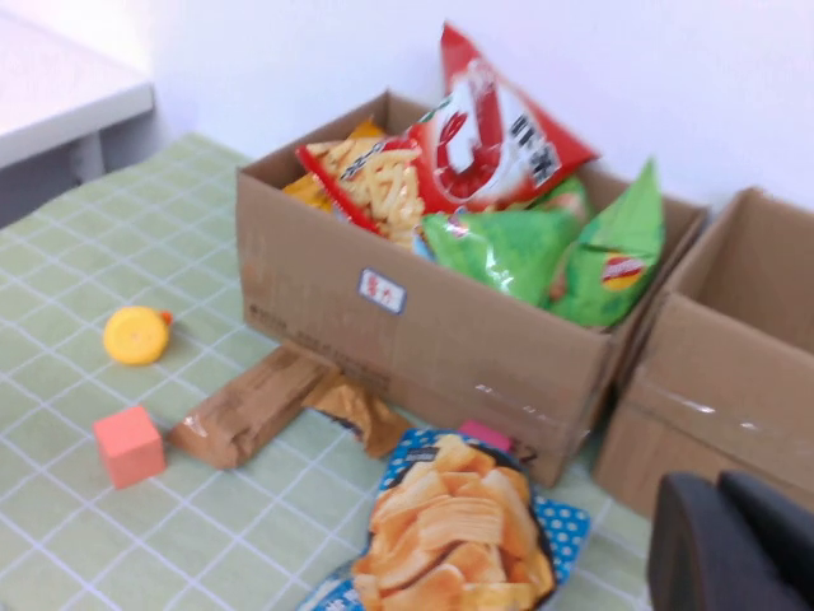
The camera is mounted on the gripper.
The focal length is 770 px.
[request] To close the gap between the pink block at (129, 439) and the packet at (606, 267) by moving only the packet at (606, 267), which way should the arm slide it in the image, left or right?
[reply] left
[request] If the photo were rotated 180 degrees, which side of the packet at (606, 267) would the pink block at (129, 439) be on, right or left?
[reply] right
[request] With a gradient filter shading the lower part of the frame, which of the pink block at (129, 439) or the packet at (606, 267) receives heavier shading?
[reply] the pink block
